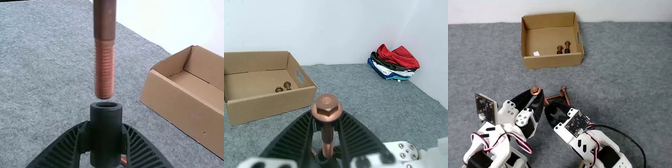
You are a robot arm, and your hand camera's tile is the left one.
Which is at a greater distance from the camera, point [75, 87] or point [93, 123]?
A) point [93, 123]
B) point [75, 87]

B

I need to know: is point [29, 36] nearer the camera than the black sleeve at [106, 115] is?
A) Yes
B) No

B

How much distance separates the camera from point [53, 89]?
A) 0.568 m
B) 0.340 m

B

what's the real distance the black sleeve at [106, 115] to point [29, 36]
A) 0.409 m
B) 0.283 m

A

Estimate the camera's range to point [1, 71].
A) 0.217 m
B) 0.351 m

B

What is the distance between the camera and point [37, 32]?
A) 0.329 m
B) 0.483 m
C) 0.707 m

B

